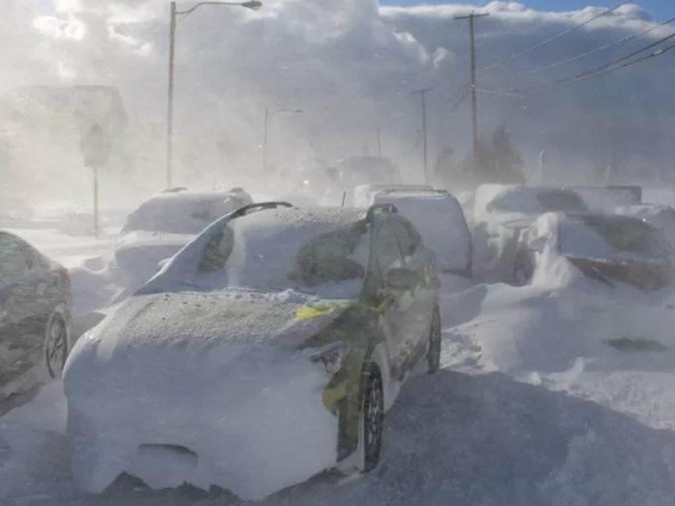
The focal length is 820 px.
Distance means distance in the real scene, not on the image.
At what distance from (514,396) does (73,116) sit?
47.4 metres

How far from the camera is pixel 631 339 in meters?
8.10

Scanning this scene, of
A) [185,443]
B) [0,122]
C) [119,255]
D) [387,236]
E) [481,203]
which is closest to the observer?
[185,443]

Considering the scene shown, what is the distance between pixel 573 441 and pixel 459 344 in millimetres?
2949

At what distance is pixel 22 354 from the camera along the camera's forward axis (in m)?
5.91

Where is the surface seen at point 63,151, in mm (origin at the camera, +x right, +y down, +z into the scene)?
(-16842, -6266, 50701)

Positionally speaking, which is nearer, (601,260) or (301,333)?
(301,333)

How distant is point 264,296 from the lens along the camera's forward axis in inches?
196

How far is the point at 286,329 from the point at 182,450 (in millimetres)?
828

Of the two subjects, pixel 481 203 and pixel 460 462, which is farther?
pixel 481 203

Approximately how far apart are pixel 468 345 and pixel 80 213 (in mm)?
22110

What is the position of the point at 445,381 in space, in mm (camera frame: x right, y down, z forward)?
(902, 1073, 6867)

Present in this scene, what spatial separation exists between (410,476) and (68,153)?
49778 mm

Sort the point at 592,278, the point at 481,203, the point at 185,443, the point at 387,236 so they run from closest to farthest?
the point at 185,443 → the point at 387,236 → the point at 592,278 → the point at 481,203

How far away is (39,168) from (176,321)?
47.3m

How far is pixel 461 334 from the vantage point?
27.8ft

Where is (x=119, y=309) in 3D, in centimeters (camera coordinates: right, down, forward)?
(-129, 34, 489)

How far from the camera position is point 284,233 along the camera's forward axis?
230 inches

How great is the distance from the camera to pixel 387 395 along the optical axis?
503cm

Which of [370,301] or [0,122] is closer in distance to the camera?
[370,301]

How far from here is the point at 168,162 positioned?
28.7 meters

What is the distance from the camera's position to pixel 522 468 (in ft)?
15.7

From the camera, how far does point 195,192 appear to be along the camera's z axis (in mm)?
13487
